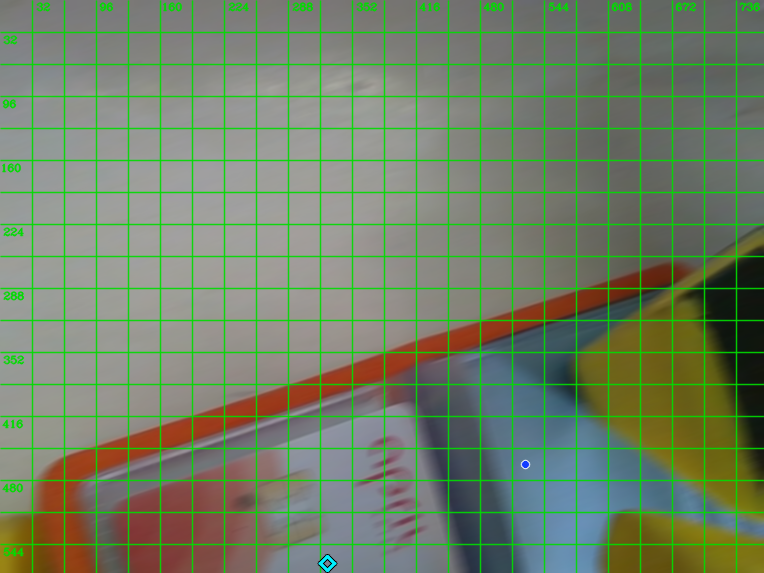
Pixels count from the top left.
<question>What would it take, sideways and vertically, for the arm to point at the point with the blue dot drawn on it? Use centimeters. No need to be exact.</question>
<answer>right: 4; up: 0</answer>
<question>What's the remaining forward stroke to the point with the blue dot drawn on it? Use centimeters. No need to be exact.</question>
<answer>2</answer>
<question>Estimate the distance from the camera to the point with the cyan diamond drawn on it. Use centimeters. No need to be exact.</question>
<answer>10</answer>
